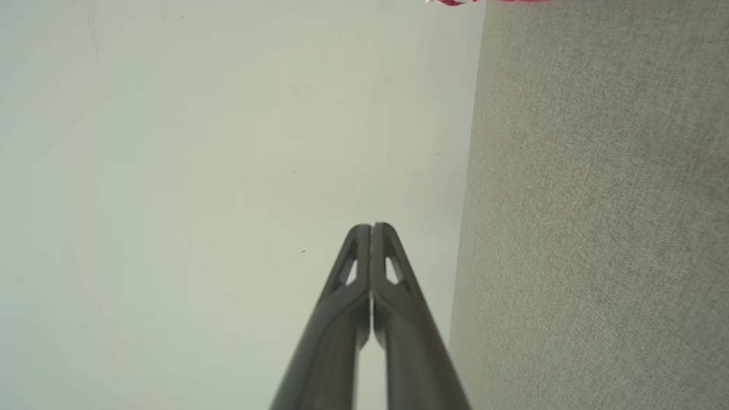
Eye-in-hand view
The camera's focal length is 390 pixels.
Determine whether the spot at pixel 625,105 is positioned at a distance of less than 40 cm from the camera. True or false?
True
Give the depth of the spot at pixel 93,215 relative to the camera. Measure in cm. Roughly is fine. Number only.
56
How far is the spot at pixel 127,174 from where the picture was taken, in cm? Roughly is fine. Number only.
54
Which is the far one, the spot at pixel 718,390 or the spot at pixel 206,22?
spot at pixel 206,22
Can you tell how far the spot at pixel 127,35 is from the camera, in cm? Roughly is fine. Number only.
48
Estimate the true distance between the spot at pixel 127,35 and the spot at pixel 625,105. Measure in cm. Roughly is fine. Number only.
54
What is the Euclidean distance between the spot at pixel 93,215 and the spot at pixel 615,97, in cm? Roughly is fine. Number only.
64
what depth is the spot at pixel 615,97 at
Measure in cm. Roughly is fine. Number only.
19
